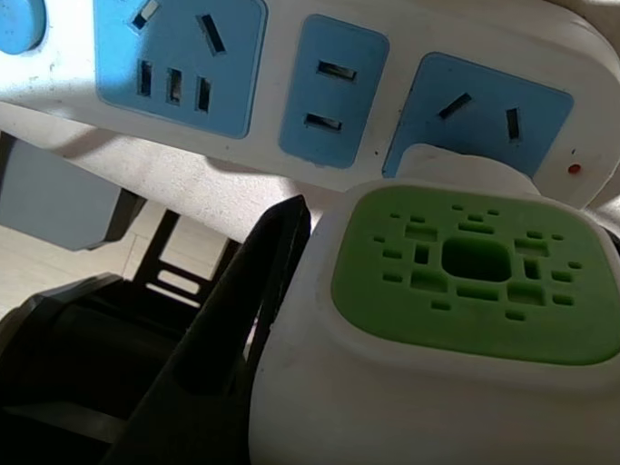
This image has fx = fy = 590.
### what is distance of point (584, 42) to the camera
132 millimeters or so.

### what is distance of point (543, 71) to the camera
131 millimeters or so.

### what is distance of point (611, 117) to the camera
134 millimeters or so.

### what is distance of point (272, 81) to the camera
146 millimeters or so.

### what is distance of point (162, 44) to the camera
146 millimeters or so.

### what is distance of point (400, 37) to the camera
133 millimeters or so.

